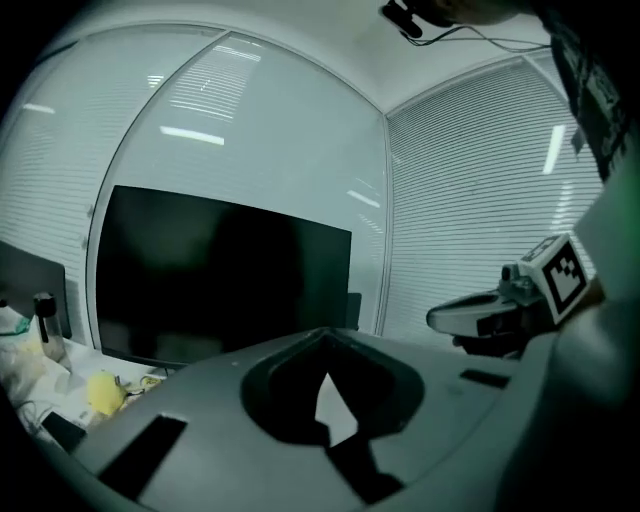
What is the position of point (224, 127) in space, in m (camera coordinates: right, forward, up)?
(-0.342, 0.382, 0.451)

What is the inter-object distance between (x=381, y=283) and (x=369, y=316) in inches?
7.78

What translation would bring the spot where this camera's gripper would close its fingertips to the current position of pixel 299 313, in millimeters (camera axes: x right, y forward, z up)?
(-60, 231, -85)

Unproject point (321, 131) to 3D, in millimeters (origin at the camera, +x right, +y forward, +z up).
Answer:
(-1, 602, 590)

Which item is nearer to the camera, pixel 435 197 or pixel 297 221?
pixel 297 221

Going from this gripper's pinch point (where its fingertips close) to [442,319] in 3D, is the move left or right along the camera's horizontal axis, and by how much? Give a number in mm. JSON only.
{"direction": "right", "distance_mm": 136}

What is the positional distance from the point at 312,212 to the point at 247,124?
1.410 feet

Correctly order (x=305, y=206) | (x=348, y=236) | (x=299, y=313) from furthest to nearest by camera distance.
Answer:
(x=305, y=206), (x=348, y=236), (x=299, y=313)

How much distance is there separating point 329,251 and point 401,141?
1001 millimetres

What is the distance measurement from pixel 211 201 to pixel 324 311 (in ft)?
1.194

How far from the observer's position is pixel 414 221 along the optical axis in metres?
0.724

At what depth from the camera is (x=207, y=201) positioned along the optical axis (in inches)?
9.97

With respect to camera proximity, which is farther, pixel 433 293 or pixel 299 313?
pixel 433 293

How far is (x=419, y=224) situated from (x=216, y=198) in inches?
34.98

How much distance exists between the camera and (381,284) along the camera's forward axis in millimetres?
819

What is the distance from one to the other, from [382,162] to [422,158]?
0.258 m

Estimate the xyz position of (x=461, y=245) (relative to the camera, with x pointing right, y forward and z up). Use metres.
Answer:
(0.616, 0.524, 0.042)

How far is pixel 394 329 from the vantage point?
0.731m

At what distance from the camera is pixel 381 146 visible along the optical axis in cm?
87.4

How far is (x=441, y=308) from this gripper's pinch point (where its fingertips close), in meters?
0.151

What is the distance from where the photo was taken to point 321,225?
38.6 cm

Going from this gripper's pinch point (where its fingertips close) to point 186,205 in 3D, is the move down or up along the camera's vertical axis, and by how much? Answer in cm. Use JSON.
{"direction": "up", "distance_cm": 15.1}

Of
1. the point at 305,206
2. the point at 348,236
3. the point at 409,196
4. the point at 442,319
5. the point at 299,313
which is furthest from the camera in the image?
the point at 409,196

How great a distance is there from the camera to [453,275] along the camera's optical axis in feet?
1.772

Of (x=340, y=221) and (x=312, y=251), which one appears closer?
(x=312, y=251)

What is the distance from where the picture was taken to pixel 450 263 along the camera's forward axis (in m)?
0.558

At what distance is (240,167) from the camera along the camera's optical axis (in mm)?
428
